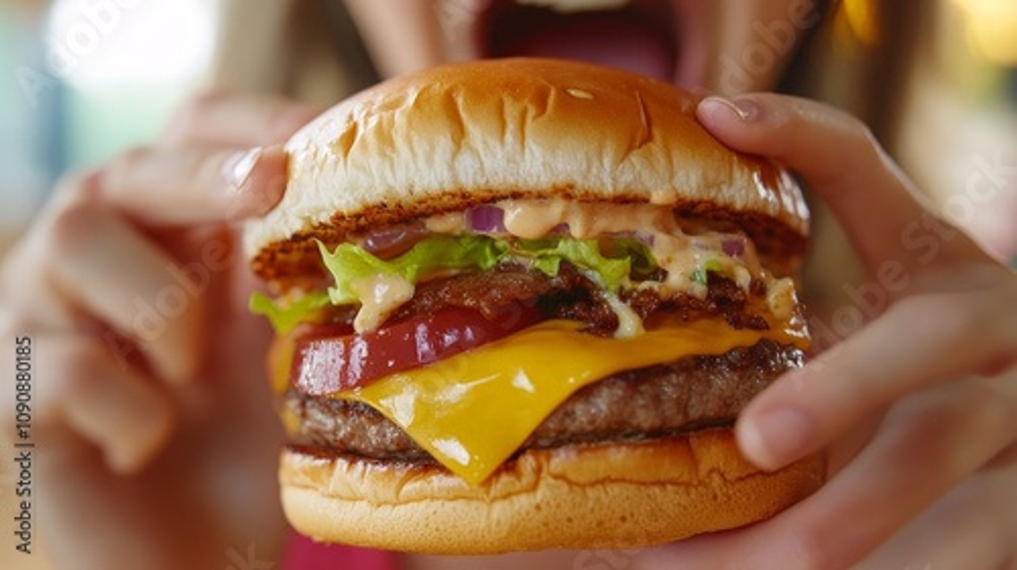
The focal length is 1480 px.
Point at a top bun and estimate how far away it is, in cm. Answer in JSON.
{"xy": [513, 157], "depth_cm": 29.0}
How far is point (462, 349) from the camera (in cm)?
30.3
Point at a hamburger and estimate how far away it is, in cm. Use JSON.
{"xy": [525, 312], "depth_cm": 30.8}
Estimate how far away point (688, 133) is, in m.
0.303
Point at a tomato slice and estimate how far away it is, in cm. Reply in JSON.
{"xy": [397, 347], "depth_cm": 30.5}
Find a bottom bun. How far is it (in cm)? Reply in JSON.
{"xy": [544, 499], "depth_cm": 29.0}
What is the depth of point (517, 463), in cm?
29.4
